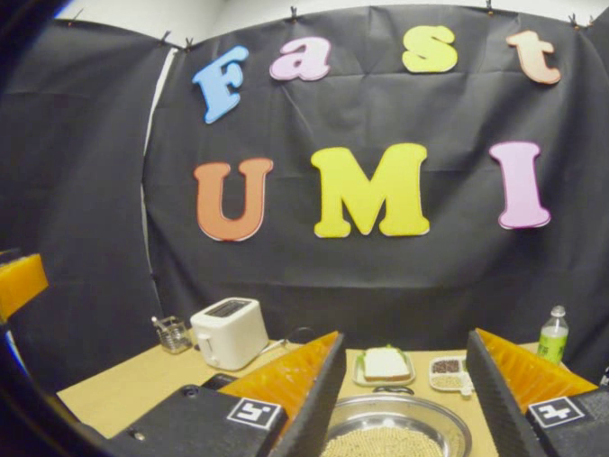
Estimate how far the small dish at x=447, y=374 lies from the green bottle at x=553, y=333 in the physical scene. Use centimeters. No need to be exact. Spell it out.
twenty-six centimetres

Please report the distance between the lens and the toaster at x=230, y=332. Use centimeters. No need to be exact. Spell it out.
sixty-seven centimetres

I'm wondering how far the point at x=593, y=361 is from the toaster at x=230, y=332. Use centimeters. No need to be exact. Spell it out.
one hundred nineteen centimetres

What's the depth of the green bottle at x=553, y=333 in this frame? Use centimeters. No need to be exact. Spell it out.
thirty-seven centimetres

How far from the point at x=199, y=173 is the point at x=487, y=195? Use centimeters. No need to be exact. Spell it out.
ninety-six centimetres

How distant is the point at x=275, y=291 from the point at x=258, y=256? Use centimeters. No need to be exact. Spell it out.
fourteen centimetres

